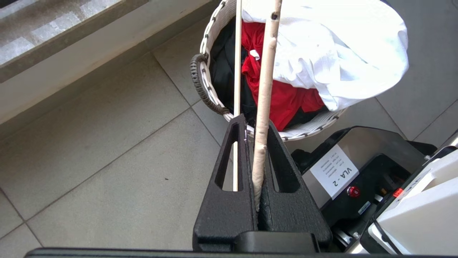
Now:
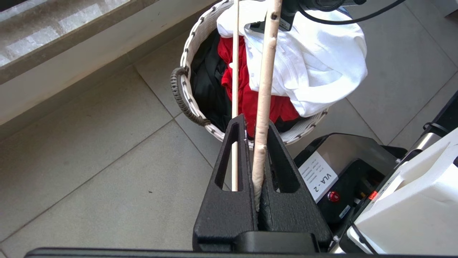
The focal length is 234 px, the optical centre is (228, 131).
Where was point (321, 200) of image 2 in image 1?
[340, 195]
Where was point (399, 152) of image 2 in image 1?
[427, 148]
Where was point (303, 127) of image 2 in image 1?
[325, 119]
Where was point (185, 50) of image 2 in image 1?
[205, 36]
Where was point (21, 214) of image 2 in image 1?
[46, 194]
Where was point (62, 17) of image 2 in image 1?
[84, 2]
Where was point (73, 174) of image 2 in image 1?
[93, 159]
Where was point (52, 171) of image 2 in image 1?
[73, 155]
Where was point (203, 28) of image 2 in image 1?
[224, 13]
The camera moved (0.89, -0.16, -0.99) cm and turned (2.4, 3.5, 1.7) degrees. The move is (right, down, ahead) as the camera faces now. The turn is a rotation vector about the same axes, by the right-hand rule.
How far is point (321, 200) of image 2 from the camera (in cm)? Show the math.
In image 1: (340, 195)
Lens distortion: small
Corrected for the turn = (340, 195) rotated by (-2.4, -3.5, -1.7) degrees = (326, 201)
Disparity in x = 326 - 321 = 5 px, too small to triangulate
Depth ≈ 58.7 cm
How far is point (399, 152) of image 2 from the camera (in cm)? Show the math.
In image 1: (427, 148)
Lens distortion: small
Corrected for the turn = (427, 148) rotated by (-2.4, -3.5, -1.7) degrees = (405, 151)
Disparity in x = 405 - 399 = 6 px, too small to triangulate
Depth ≈ 69.2 cm
